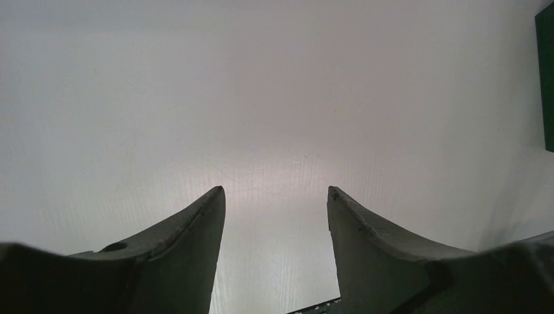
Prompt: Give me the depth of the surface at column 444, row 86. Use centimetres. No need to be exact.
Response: Approx. 33cm

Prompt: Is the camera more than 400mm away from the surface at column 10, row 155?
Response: Nope

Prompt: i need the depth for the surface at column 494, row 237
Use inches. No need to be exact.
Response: Approx. 20in

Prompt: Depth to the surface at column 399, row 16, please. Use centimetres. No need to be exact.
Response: Approx. 28cm

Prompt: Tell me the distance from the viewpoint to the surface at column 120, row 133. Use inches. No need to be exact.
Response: Approx. 9in

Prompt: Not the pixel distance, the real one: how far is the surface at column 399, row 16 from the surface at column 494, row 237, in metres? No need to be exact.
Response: Approx. 0.45m

